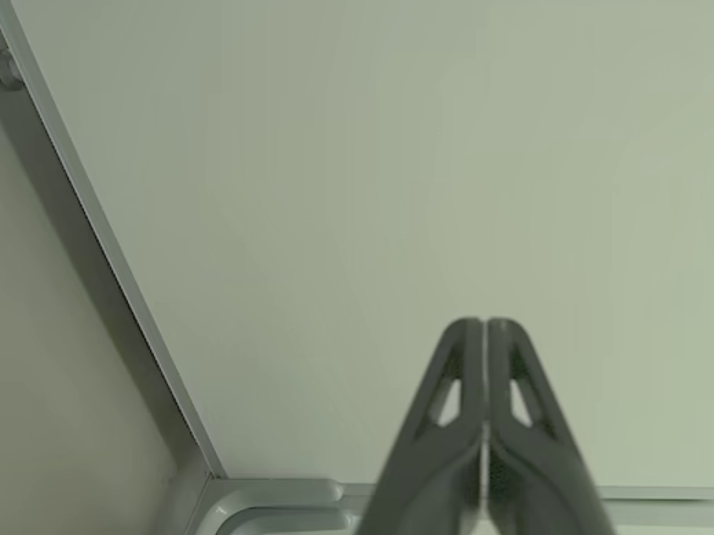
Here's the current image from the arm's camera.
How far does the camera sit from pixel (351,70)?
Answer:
574 mm
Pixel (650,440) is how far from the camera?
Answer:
736 mm
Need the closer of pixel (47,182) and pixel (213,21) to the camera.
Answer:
pixel (213,21)
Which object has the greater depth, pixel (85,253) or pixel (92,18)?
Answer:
pixel (85,253)
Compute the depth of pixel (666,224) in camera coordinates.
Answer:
581 mm
